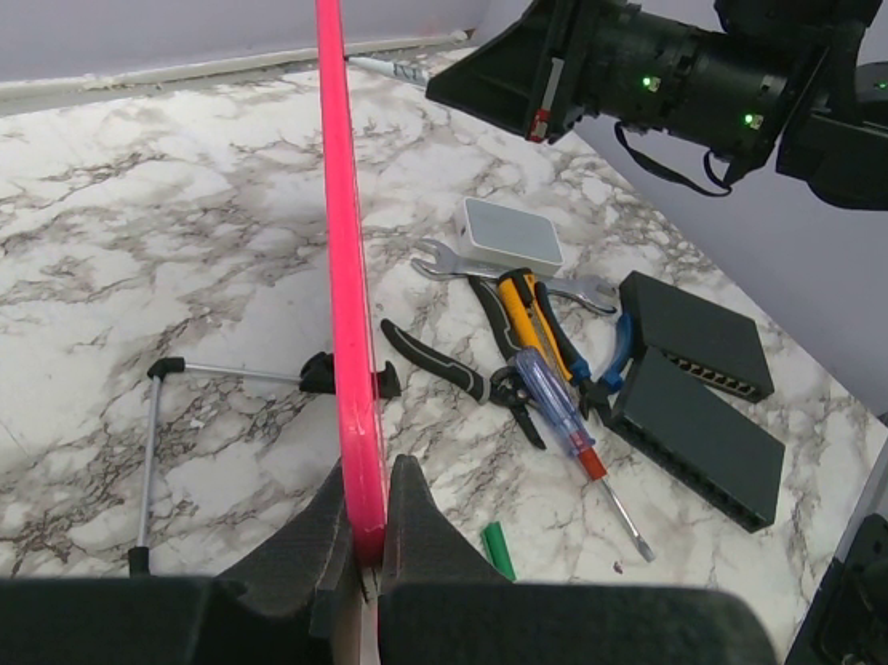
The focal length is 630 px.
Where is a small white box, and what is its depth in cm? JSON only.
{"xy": [501, 235], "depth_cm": 59.8}
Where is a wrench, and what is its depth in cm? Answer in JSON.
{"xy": [592, 291], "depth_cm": 63.3}
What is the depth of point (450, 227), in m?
0.612
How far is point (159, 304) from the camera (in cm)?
44.3
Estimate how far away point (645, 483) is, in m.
0.525
